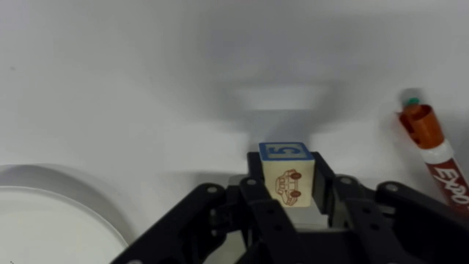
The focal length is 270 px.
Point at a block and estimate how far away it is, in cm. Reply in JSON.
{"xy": [287, 160], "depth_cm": 15.0}
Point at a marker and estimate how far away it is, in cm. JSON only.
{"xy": [417, 117], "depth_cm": 16.1}
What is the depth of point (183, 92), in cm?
16.9
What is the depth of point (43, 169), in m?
0.187
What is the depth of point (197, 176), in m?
0.188
